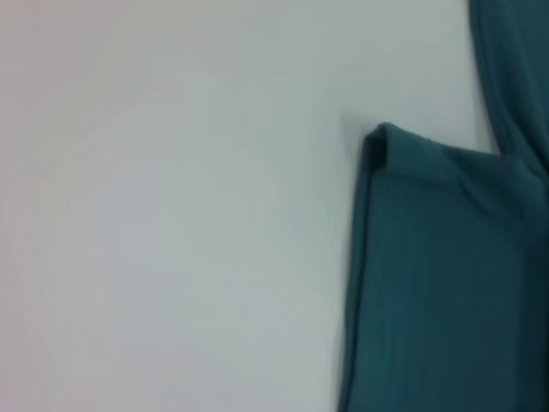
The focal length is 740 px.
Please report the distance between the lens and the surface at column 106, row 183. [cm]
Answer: 22.6 centimetres.
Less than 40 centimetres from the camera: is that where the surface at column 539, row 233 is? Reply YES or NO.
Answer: YES.
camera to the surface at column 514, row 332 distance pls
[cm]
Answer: 26.9 centimetres.
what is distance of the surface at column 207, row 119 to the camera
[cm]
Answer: 25.3 centimetres.
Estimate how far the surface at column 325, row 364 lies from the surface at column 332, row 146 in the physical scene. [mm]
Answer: 83 millimetres.
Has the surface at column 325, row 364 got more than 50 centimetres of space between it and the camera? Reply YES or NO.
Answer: NO.
